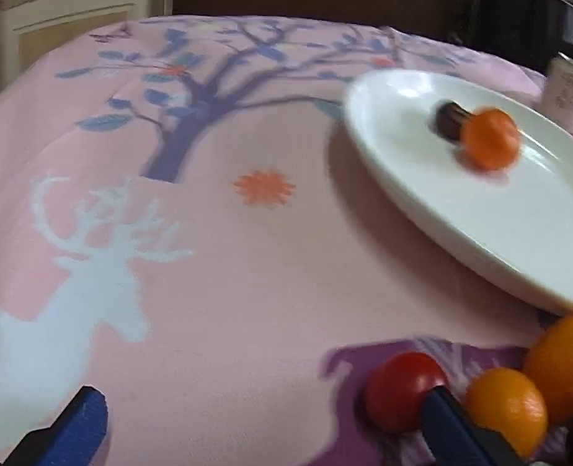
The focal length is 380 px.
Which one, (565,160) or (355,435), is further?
(565,160)

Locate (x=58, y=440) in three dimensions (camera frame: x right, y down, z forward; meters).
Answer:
(-0.057, 0.050, 0.072)

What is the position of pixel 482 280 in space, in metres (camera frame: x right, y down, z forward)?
(0.100, 0.021, 0.175)

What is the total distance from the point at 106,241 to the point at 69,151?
9.4 centimetres

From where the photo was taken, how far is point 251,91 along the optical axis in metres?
0.296

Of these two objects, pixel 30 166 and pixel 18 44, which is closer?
pixel 30 166

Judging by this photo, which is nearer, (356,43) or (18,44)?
(356,43)

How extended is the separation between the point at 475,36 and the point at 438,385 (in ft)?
3.684

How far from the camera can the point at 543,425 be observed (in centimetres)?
9.6

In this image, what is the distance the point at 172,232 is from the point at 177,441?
10.0 centimetres

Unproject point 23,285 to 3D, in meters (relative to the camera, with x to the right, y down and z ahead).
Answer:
(-0.117, 0.020, 0.140)

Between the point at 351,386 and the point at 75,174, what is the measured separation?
0.626ft

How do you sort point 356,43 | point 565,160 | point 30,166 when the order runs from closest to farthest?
point 30,166 < point 565,160 < point 356,43

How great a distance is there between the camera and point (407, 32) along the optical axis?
3.219ft

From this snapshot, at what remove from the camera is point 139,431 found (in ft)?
0.360

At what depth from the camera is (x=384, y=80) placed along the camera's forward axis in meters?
0.268

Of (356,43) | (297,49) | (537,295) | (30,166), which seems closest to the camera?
(537,295)

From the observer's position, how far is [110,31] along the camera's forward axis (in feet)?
1.477

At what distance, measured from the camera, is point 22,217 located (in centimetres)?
16.7

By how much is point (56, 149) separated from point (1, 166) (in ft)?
0.132

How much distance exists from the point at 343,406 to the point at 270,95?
241mm

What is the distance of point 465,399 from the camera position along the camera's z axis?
11.3 centimetres

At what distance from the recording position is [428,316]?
0.158 meters
